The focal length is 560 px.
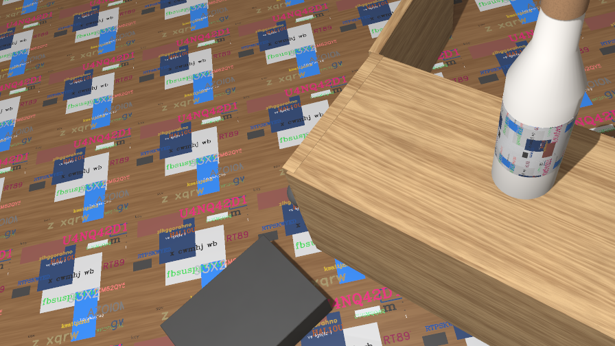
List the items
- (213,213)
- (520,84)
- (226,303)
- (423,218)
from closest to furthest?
1. (520,84)
2. (423,218)
3. (226,303)
4. (213,213)

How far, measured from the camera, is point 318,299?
2.243 ft

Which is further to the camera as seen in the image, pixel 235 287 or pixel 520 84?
pixel 235 287

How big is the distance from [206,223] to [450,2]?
1.651 feet

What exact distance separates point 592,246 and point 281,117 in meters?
0.53

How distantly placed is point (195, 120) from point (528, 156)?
0.60 meters

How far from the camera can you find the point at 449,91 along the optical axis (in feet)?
2.06

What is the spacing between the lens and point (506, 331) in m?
0.59

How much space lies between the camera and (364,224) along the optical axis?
592 millimetres

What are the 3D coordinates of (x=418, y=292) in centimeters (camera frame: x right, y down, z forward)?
(13.1, 14.0, 66.0)

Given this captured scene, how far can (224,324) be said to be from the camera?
689 mm

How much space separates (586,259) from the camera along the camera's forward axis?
0.50 metres

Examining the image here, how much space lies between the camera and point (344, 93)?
0.66 metres

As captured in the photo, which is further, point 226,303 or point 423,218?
point 226,303

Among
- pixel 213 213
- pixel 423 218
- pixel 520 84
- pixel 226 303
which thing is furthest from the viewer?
pixel 213 213

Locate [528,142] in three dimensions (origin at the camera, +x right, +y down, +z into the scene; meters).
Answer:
(0.184, -0.026, 0.468)

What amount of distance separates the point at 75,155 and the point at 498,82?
0.70m

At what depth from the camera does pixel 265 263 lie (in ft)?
2.37

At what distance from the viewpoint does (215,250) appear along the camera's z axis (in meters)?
0.80

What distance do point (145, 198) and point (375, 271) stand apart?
1.274ft

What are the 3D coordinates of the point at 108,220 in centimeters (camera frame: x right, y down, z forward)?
(-30.7, 7.2, 86.3)

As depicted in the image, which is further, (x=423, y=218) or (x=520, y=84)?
(x=423, y=218)

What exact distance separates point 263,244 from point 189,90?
1.222ft
